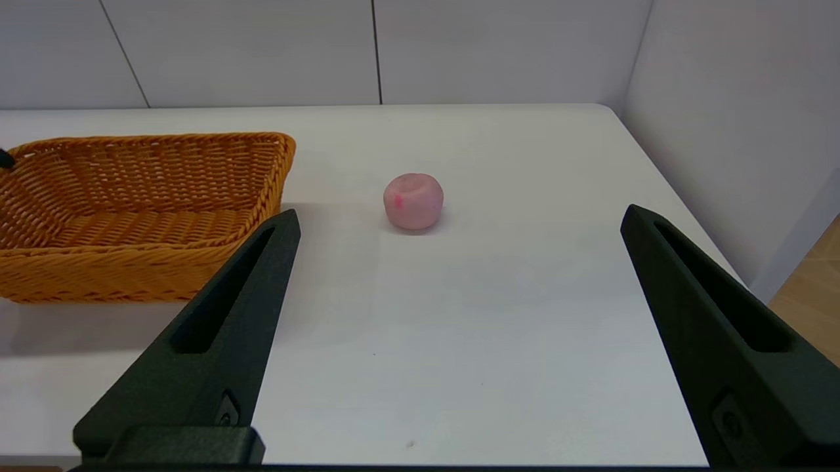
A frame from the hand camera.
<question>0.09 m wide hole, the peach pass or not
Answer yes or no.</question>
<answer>yes</answer>
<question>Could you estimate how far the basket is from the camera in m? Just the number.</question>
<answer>0.454</answer>
